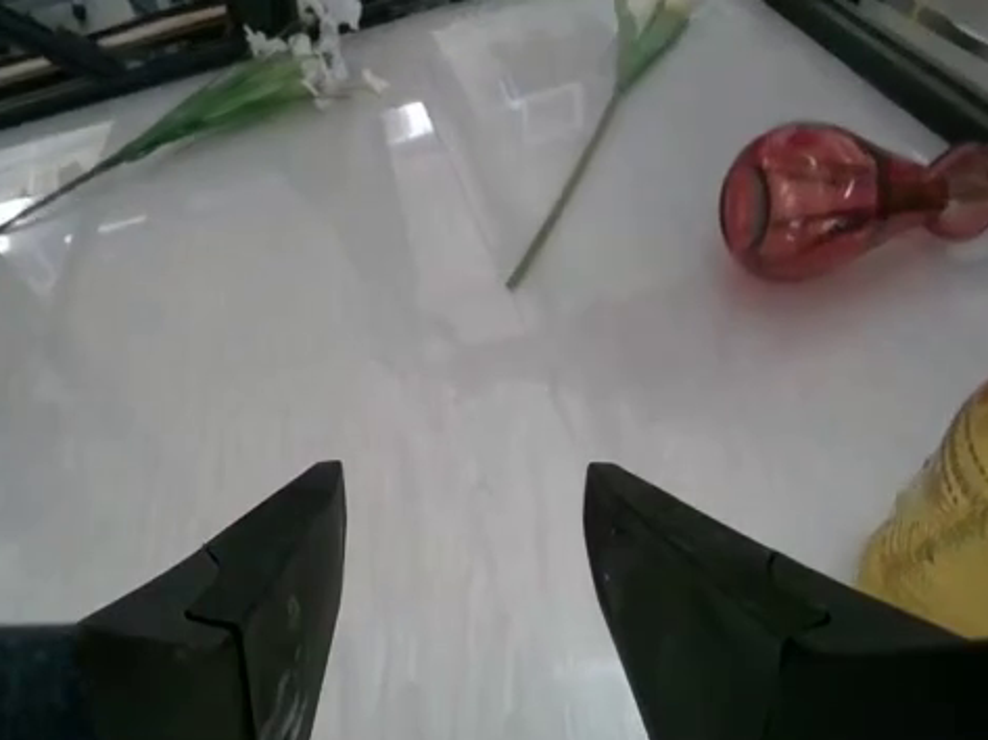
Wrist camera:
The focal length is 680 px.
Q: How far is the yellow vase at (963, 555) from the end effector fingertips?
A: approx. 15.9 centimeters
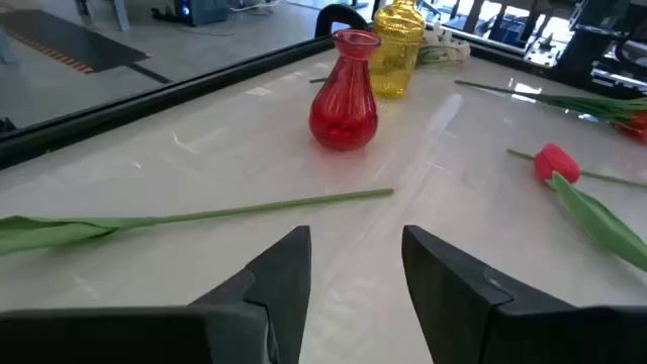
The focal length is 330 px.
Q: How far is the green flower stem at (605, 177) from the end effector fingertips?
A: approx. 38.0 centimeters
